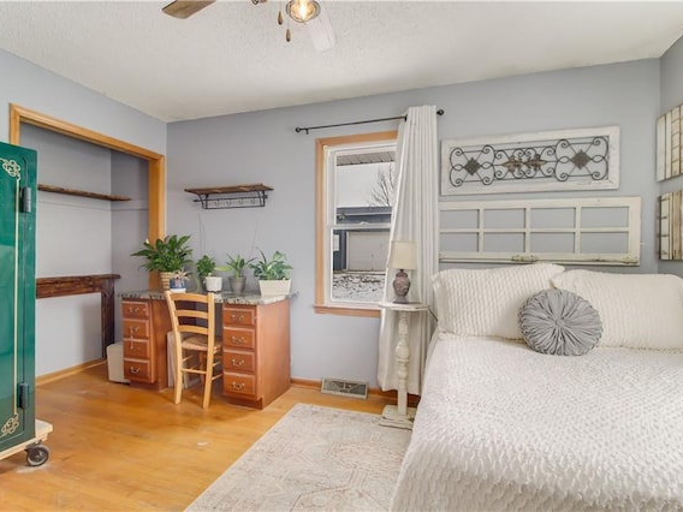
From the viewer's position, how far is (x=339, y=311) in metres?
3.21

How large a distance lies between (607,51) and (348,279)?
2474mm

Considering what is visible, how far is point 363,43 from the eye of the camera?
231 cm

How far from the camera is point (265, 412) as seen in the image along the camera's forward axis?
2742 millimetres

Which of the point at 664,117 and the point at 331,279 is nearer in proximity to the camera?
the point at 664,117

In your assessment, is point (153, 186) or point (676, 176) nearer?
point (676, 176)

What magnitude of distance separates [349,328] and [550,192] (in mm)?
1904

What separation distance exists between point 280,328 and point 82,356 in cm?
228

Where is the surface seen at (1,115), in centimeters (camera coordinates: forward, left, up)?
(236, 229, 94)

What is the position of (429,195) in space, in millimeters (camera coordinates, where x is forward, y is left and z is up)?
(2867, -695, 480)

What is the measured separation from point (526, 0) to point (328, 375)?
2.96 m

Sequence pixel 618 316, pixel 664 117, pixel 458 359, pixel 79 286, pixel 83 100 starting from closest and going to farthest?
pixel 458 359
pixel 618 316
pixel 664 117
pixel 83 100
pixel 79 286

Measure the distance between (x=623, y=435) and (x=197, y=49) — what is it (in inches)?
113

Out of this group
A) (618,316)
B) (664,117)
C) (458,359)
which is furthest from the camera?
(664,117)

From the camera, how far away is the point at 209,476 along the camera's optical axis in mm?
1937

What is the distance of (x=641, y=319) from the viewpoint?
2.00 metres

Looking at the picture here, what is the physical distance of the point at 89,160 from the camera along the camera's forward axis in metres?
3.85

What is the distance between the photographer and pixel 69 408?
2743mm

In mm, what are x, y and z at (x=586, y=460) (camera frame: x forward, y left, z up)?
(895, -596, -501)

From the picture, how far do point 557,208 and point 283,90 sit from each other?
2.33m

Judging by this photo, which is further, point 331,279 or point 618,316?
point 331,279

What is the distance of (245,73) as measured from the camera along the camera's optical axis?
8.85 feet

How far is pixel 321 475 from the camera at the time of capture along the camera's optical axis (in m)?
1.95
